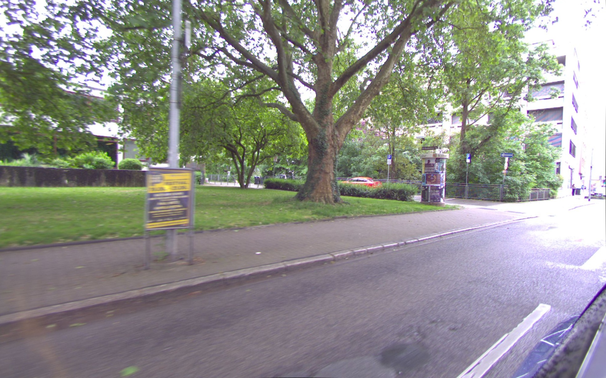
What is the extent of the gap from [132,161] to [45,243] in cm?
2131

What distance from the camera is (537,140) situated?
28756 millimetres

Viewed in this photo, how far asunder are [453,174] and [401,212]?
14388 mm

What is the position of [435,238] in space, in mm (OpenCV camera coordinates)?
(3795, 1412, 8692)

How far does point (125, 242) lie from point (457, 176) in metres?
26.2

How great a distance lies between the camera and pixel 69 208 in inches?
392

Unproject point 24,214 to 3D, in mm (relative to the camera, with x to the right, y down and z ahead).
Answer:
(-7339, 737, 8387)

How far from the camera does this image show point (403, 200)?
1785 centimetres

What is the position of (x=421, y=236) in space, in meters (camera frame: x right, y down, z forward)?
(3.34, 1.32, 8.51)

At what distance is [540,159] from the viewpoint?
3124 cm

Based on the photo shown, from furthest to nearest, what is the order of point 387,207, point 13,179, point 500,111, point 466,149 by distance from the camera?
point 466,149, point 500,111, point 13,179, point 387,207

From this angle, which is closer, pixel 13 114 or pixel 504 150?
pixel 13 114

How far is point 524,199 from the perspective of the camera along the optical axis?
999 inches

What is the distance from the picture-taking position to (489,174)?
81.2ft

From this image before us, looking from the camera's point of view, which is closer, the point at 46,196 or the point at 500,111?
the point at 46,196

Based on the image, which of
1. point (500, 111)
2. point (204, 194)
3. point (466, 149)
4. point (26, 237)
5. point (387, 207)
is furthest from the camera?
point (466, 149)

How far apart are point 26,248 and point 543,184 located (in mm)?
35475

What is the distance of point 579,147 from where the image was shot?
49103mm

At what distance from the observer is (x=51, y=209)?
9.53m

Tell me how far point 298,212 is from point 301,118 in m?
3.70

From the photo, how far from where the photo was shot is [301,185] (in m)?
13.1

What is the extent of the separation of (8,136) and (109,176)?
1039 cm

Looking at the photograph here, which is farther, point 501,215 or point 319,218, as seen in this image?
point 501,215
